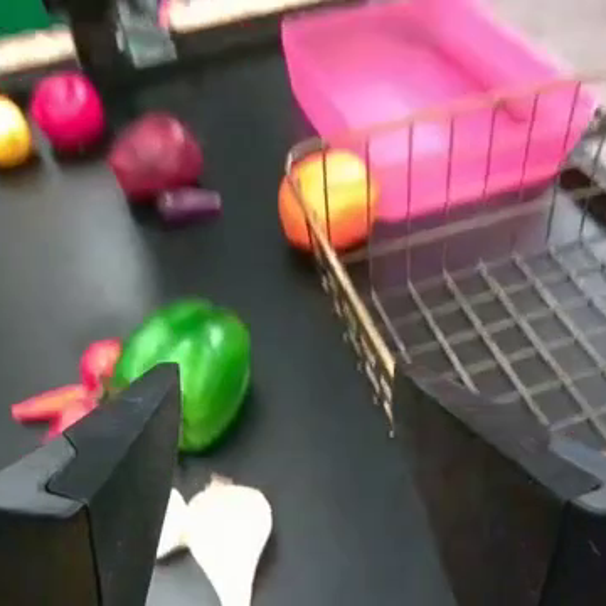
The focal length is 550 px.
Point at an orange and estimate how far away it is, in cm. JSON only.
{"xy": [349, 187], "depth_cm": 38.6}
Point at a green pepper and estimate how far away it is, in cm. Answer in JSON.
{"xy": [192, 335], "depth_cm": 30.6}
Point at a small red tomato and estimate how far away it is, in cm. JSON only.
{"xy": [100, 359], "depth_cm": 35.6}
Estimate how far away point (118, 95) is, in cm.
62.6
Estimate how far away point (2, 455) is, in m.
0.349
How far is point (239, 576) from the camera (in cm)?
27.4
